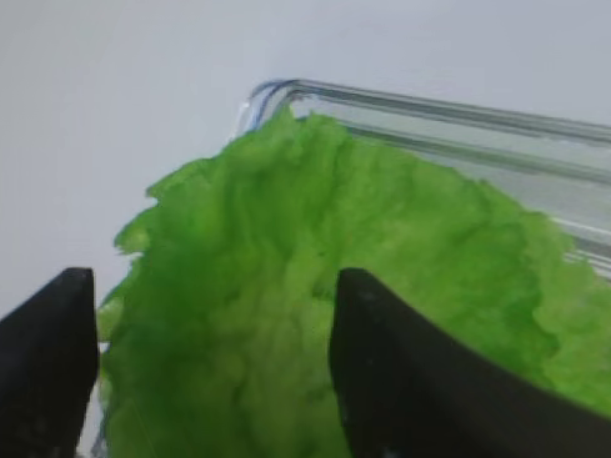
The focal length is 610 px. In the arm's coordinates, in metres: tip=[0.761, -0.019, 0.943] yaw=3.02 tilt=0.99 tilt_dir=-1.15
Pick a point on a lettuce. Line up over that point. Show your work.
Lettuce: pixel (221, 407)
Where the gripper would land: (404, 371)
Error right in the image: about -0.020 m
Error up in the image: about -0.015 m
Image right, in the arm's axes = (cos(yaw), sin(yaw)) = (cos(3.02), sin(3.02)) = (-0.993, 0.121)
Image up, in the arm's axes = (-sin(yaw), cos(yaw)) = (-0.121, -0.993)
Move = error right * image right + error up * image up = -0.020 * (-0.993, 0.121) + (-0.015) * (-0.121, -0.993) = (0.022, 0.012) m
New position = tip + move = (0.761, -0.019) + (0.022, 0.012) = (0.783, -0.007) m
Length of the move = sqrt(0.022^2 + 0.012^2) = 0.025 m
Lined up before moving (within 0.02 m)? 0.025 >= 0.02, so no
